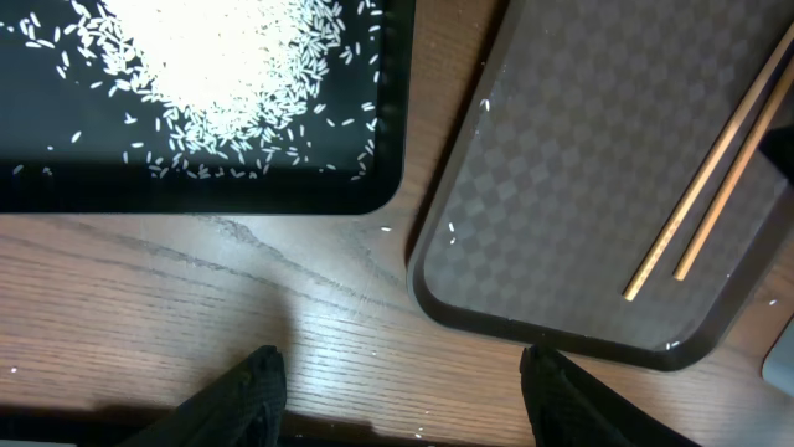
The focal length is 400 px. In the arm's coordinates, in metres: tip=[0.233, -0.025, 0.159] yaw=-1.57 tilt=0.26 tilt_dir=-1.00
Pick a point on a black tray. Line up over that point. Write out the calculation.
Black tray: at (51, 107)
Spot straight below the gripper: (343, 207)
Gap right in the image ≈ -0.145 m
Gap up in the image ≈ 0.053 m
Image right, in the arm's axes = (cos(yaw), sin(yaw)) = (cos(-1.57), sin(-1.57)) = (0.001, -1.000)
Image up, in the arm's axes = (-sin(yaw), cos(yaw)) = (1.000, 0.001)
Move = gap right · image right + gap up · image up = -0.145 · (0.001, -1.000) + 0.053 · (1.000, 0.001) = (0.053, 0.145) m
Goal = tip + move = (0.233, -0.025) + (0.053, 0.145) = (0.286, 0.120) m
Length of the move = √(0.053² + 0.145²) = 0.154 m
Lined up before the move (within 0.02 m)? 0.154 ≥ 0.02, so no
